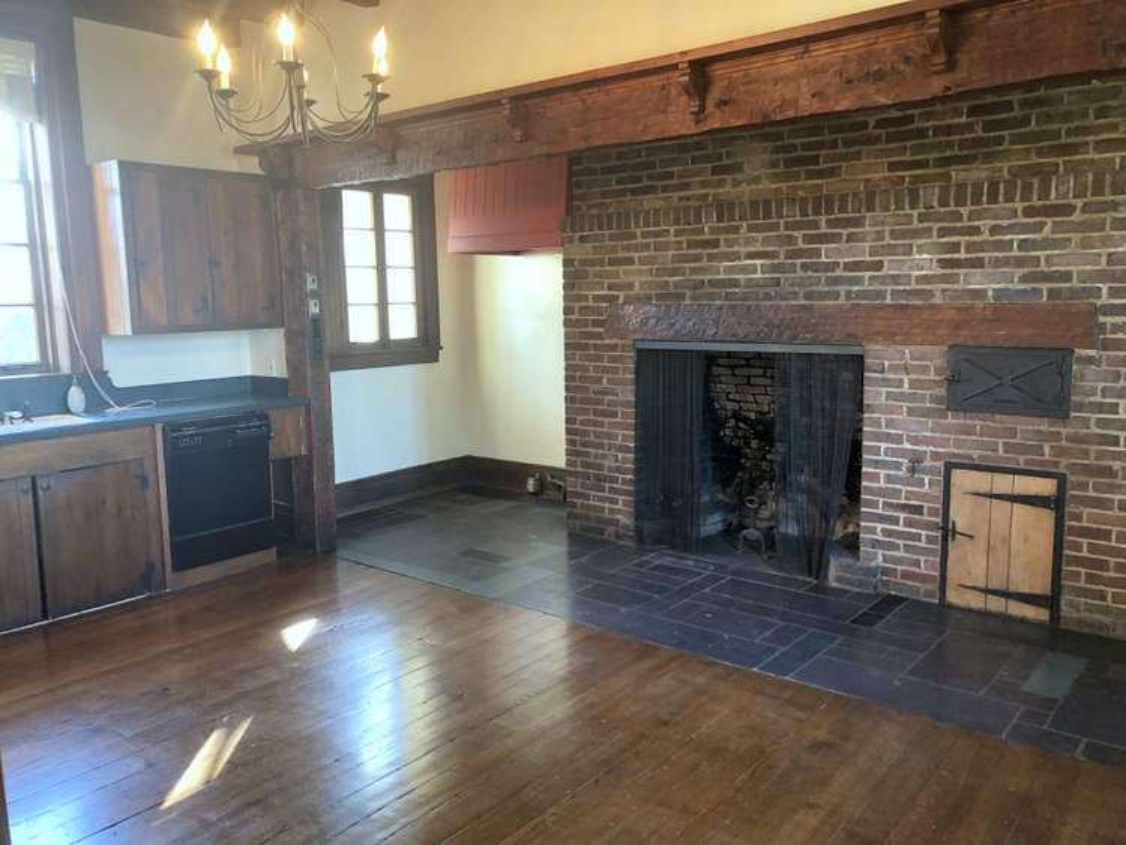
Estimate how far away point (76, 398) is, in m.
4.617
